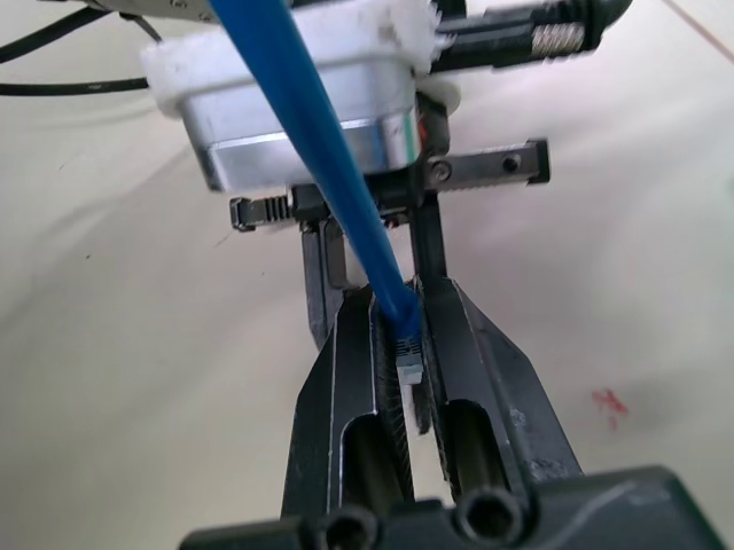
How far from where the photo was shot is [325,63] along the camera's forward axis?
71 mm

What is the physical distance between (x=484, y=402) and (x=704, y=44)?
239mm

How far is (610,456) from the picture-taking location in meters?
0.147

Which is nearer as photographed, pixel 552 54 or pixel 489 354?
pixel 489 354

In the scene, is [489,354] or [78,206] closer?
[489,354]

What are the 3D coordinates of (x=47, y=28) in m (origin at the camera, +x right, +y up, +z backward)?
(-0.139, 0.110, -0.198)

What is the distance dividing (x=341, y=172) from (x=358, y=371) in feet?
0.102

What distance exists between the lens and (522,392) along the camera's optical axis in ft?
0.213

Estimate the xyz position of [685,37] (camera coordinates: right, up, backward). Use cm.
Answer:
(15.2, 11.2, -21.0)

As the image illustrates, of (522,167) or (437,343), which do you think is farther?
(522,167)

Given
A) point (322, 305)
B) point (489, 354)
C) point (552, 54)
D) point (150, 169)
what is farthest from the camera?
point (150, 169)

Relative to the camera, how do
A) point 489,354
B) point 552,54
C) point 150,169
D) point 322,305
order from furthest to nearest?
point 150,169 → point 322,305 → point 552,54 → point 489,354

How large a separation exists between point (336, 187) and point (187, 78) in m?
0.036

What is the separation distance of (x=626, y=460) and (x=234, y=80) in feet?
0.525

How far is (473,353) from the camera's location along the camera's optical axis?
7.0 centimetres

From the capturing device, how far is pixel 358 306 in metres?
0.085

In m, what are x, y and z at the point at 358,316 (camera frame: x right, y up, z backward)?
(0.000, -0.008, -0.082)

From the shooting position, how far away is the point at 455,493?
6.1cm

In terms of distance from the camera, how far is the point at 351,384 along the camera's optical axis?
69 millimetres

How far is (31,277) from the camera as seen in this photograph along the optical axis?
240 millimetres

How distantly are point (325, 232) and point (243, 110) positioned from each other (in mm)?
70

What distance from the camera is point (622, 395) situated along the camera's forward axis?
6.02 inches
